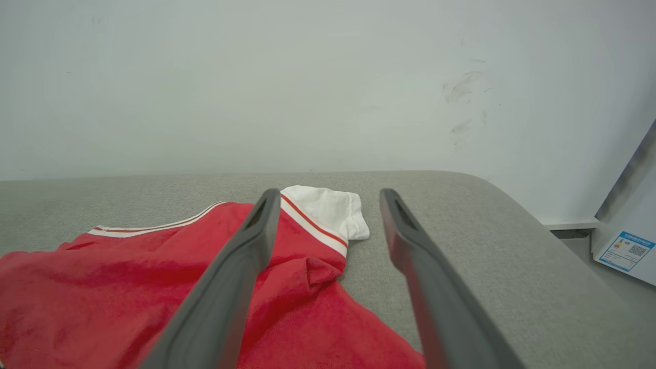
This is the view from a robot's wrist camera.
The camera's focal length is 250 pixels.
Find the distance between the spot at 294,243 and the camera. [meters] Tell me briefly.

Maybe 0.235 m.

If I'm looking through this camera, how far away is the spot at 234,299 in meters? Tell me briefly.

Close to 0.065 m.

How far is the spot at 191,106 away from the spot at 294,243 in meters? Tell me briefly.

Approximately 0.456 m.

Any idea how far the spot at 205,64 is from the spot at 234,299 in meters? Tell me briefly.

Straight line: 0.552 m.

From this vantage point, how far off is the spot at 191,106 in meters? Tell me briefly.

It's roughly 0.537 m from the lens.

